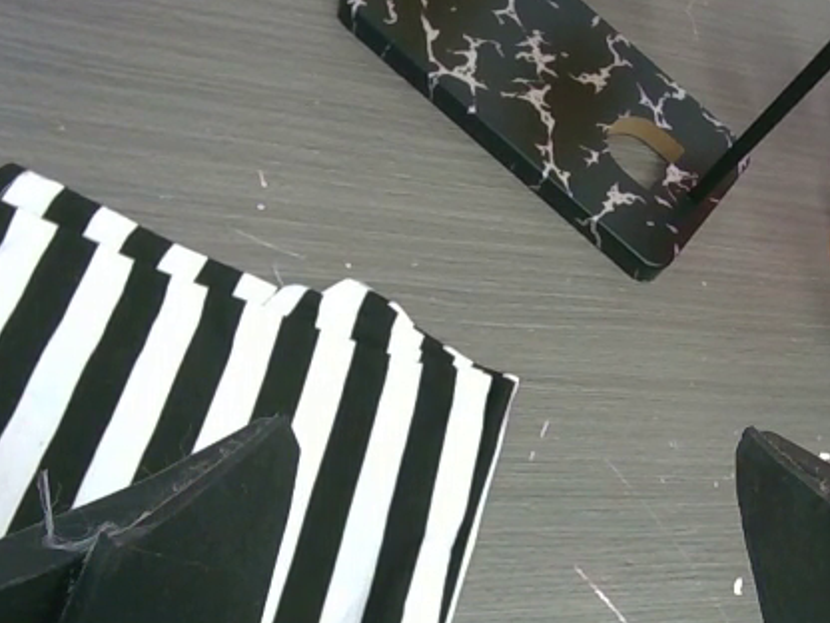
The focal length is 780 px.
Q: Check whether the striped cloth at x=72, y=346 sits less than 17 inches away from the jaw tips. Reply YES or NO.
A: YES
